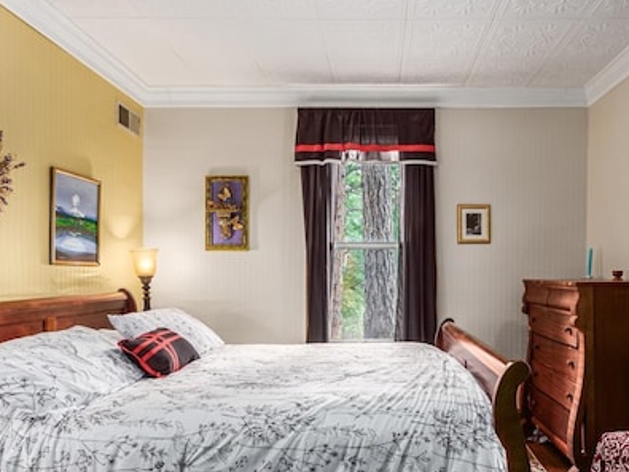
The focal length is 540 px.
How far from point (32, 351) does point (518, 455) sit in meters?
1.94

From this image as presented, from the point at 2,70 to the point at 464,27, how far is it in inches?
98.6

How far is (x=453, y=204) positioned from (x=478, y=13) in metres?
1.67

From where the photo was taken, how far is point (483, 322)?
4.29 metres

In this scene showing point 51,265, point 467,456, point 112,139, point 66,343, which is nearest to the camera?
point 467,456

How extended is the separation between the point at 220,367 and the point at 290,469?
1.14 metres

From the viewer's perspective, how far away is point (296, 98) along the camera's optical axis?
4464 mm

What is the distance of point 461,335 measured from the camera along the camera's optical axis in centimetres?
299

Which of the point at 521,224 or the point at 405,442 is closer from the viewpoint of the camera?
the point at 405,442

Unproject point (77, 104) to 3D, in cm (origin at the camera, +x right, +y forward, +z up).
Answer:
(-147, 365, 81)

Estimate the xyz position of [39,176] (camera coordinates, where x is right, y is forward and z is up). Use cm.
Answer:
(-150, 321, 32)

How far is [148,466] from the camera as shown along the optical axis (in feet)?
6.07

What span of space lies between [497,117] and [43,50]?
321 centimetres

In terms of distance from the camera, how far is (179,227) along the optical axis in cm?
454

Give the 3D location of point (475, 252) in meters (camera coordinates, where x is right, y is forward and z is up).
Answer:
(1.34, 4.33, -0.14)

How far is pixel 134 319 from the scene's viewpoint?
3154mm

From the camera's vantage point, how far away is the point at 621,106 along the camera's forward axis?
371cm

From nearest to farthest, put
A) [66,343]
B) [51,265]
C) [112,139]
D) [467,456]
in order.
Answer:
[467,456] < [66,343] < [51,265] < [112,139]

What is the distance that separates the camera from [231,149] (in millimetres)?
4557

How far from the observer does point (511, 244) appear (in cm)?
430

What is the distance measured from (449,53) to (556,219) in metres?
1.67

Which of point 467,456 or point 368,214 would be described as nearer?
point 467,456
